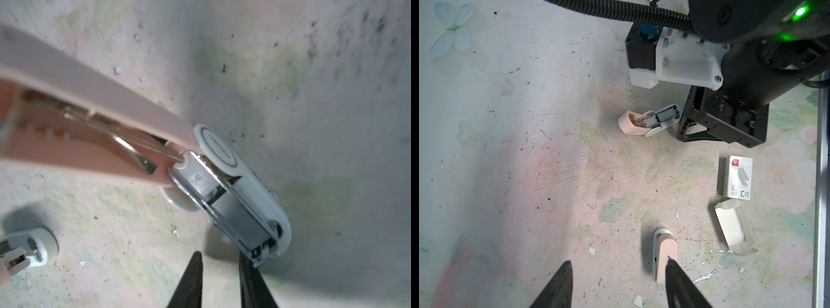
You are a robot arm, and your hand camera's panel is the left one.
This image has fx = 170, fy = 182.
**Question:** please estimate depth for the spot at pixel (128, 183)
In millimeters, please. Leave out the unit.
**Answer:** 110

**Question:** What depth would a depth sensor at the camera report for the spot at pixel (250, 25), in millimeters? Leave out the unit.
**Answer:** 74

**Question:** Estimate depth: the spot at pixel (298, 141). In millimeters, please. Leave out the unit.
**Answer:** 74

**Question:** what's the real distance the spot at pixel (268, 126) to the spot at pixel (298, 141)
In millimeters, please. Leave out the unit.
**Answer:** 14

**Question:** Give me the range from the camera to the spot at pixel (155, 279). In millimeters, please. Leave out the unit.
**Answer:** 117

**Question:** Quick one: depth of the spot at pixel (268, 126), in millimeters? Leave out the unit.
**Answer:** 78

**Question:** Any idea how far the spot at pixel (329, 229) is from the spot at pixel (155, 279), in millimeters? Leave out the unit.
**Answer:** 111

